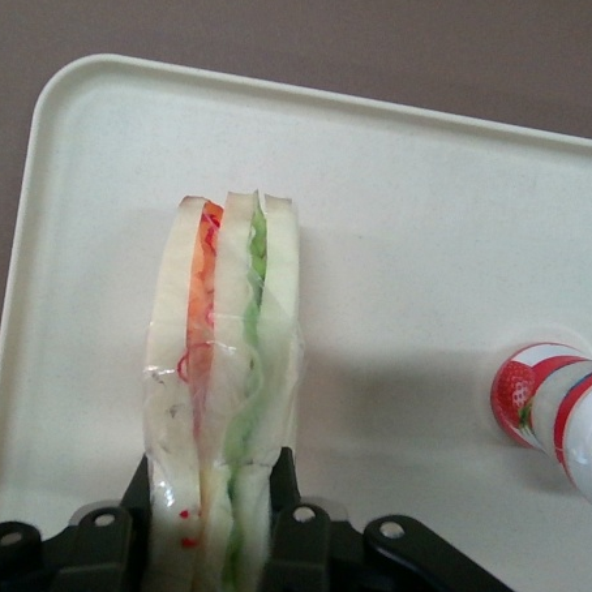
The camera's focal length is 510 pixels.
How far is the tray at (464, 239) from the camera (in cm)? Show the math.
Physical size ≈ 18.7 cm
Opposite edges: (323, 495), (368, 100)
Size in the image = sqrt((368 - 323)^2 + (495 - 100)^2) = 398 px
Distance = focal length * physical size / size in the image = 510 * 18.7 / 398 = 24.0 cm
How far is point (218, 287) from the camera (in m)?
0.16
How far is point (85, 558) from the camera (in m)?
0.10
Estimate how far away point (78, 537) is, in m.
0.11
